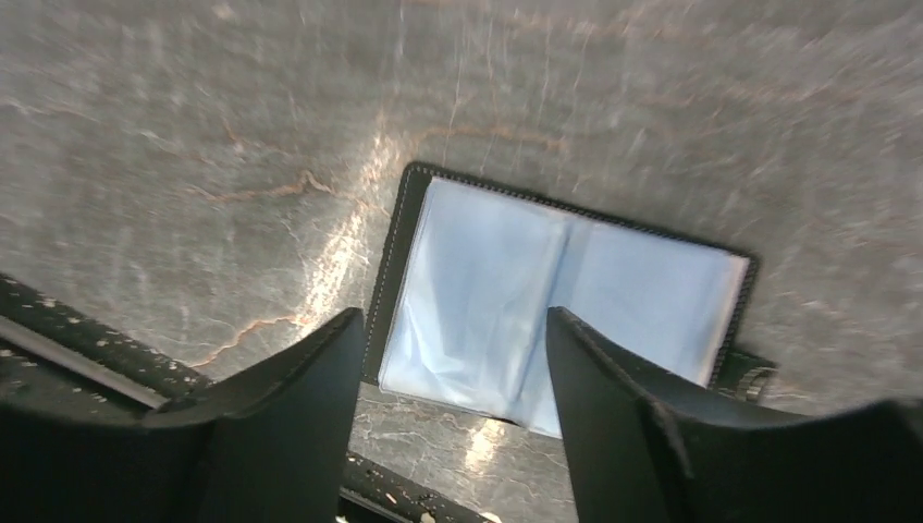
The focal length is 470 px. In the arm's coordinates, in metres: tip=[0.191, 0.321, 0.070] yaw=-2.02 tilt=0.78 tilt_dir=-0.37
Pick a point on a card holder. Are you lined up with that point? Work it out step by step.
Card holder: pixel (497, 253)
Where the gripper would land, going straight down: (467, 288)
Gap right in the image ≈ 0.013 m
Gap up in the image ≈ 0.015 m
Image right, in the arm's axes = (cos(yaw), sin(yaw)) = (cos(-2.02), sin(-2.02)) = (-0.434, -0.901)
Image up, in the arm's axes = (-sin(yaw), cos(yaw)) = (0.901, -0.434)
Move = gap right × image right + gap up × image up = 0.013 × (-0.434, -0.901) + 0.015 × (0.901, -0.434) = (0.008, -0.018) m
Target = tip + move = (0.191, 0.321) + (0.008, -0.018) = (0.199, 0.303) m
Distance to move = √(0.008² + (-0.018)²) = 0.01970 m
Lined up (within 0.02 m)? 0.01970 < 0.02, so yes
